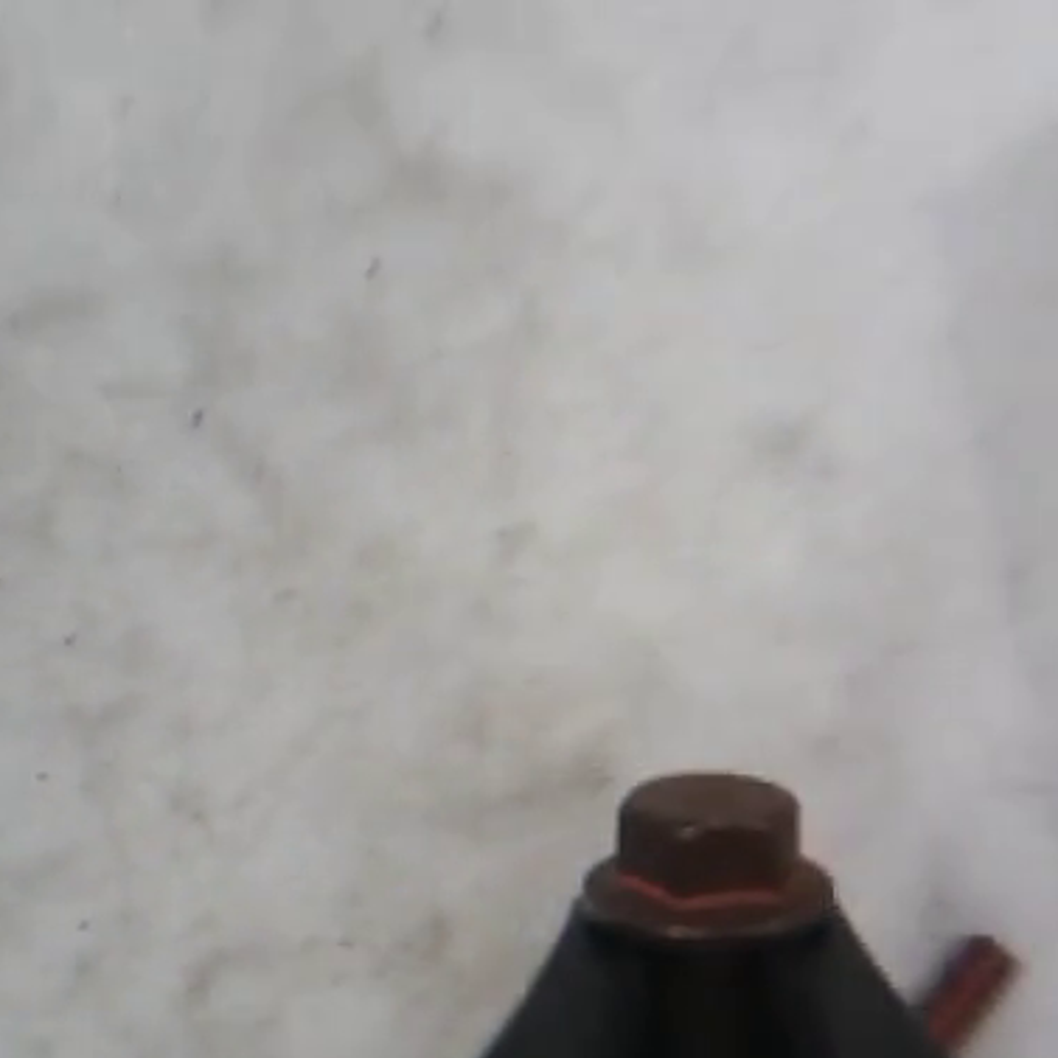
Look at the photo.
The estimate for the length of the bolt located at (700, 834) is 1.3 centimetres.
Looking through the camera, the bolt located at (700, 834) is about 9.7 centimetres away.
